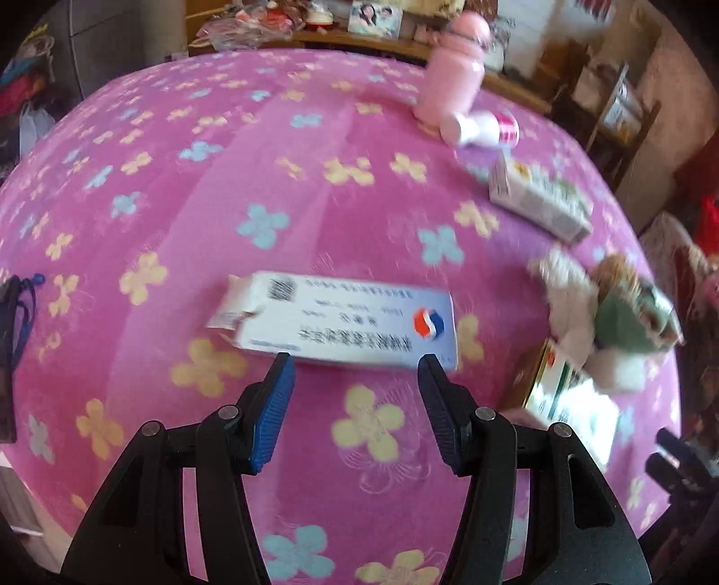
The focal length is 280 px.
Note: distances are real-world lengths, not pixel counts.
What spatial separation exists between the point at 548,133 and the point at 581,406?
61.3 cm

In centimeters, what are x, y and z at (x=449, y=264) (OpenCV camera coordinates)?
(6.5, -2.1, 18.7)

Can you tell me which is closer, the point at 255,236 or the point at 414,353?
the point at 414,353

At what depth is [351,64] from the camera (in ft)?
1.360

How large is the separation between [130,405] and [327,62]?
60.6cm

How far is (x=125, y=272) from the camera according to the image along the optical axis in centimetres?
14.6

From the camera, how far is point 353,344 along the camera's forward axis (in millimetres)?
129

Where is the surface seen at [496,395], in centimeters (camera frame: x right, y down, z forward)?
(8.5, 6.1, 14.5)

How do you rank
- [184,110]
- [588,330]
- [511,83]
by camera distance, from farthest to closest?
1. [511,83]
2. [184,110]
3. [588,330]

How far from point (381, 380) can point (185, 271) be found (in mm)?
138

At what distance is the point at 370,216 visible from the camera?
0.648 feet

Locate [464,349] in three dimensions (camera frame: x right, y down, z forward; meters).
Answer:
(0.066, 0.034, 0.157)

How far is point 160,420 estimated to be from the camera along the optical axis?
0.360 ft

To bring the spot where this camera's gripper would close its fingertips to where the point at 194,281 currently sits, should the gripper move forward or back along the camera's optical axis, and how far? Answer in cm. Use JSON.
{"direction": "forward", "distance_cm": 2.2}

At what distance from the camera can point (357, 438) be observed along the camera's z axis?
0.125 meters

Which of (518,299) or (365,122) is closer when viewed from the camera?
(518,299)

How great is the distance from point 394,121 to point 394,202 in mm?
156

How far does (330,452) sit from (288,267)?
0.359 ft

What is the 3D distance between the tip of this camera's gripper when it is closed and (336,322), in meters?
0.023

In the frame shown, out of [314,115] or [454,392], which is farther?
[314,115]

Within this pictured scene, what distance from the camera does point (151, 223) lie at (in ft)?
0.551

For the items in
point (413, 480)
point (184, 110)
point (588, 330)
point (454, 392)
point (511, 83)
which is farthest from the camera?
point (511, 83)

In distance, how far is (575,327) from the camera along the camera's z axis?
0.487 feet

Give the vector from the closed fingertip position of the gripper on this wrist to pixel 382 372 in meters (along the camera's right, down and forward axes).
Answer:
(0.014, 0.007, 0.013)

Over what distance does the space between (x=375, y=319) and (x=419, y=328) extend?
2.4 centimetres

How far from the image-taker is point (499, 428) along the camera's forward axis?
0.066 metres

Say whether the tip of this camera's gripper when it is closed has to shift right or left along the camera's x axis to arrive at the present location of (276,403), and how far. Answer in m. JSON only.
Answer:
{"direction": "left", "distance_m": 0.028}
